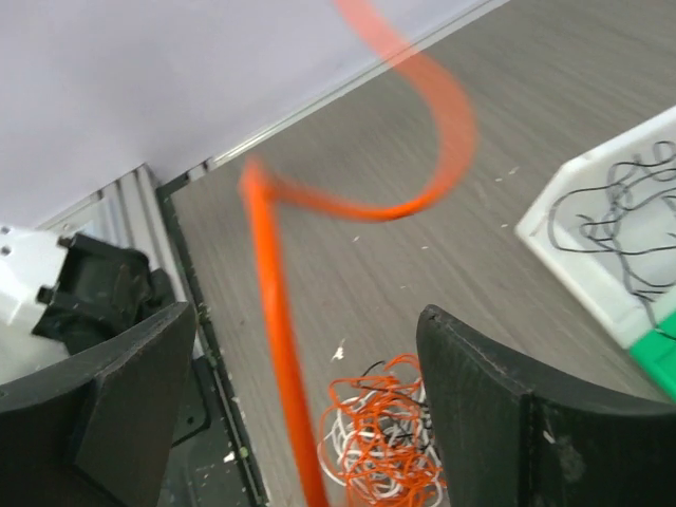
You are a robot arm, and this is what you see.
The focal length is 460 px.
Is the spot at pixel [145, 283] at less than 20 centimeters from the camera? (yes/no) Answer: no
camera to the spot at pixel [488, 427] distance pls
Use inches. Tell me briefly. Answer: The distance between the lens and the spot at pixel [488, 427] is 3.6 inches.
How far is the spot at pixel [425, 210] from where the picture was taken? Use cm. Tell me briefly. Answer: From the viewpoint of this photo, the spot at pixel [425, 210] is 45.9 centimeters away.
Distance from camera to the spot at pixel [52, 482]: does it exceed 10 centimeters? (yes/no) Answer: no
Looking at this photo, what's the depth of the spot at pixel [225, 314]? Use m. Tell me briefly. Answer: Measured from the camera, the spot at pixel [225, 314] is 0.457 meters away.
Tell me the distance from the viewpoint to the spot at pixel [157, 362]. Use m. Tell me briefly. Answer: From the viewpoint of this photo, the spot at pixel [157, 362] is 0.112 meters away.
